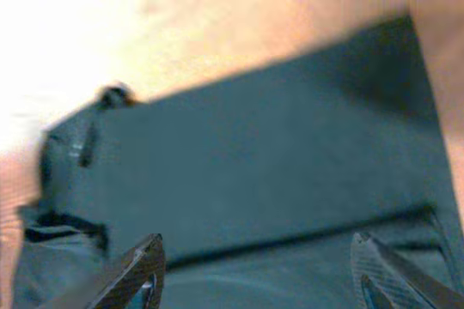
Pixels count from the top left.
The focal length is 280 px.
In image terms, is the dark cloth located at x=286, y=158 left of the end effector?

no

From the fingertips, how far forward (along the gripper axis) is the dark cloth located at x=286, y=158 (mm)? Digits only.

167

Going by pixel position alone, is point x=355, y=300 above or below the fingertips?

below

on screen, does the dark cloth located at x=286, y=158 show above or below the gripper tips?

above

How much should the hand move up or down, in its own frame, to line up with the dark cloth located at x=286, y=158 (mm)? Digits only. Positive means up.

-43

